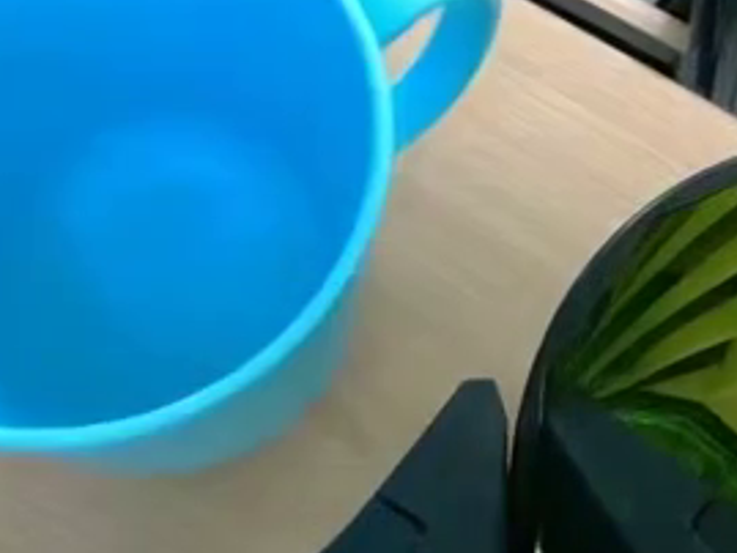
- Tell me if the point at (458, 72) is farther away than the point at (310, 453).
Options: No | Yes
- No
- Is the bright blue mug at (61, 162) nearer the camera than the point at (669, 113) is?
Options: Yes | No
- Yes
- What's the range from the camera to the point at (532, 329)?
Options: 21 centimeters | 10 centimeters | 15 centimeters | 7 centimeters
- 21 centimeters
- Looking at this photo, what's the depth of the point at (415, 1)?
Options: 14 centimeters | 28 centimeters
- 14 centimeters
- Is the point at (294, 239) in excess of 47 centimeters from the lens?
Options: Yes | No
- No
- Quick one: depth of the point at (141, 157)?
Options: 32 centimeters | 20 centimeters
- 20 centimeters
- Calculate the distance from the point at (294, 239) to the bright blue mug at (61, 162).
Options: 11 centimeters | 2 centimeters | 5 centimeters | 1 centimeter
- 5 centimeters
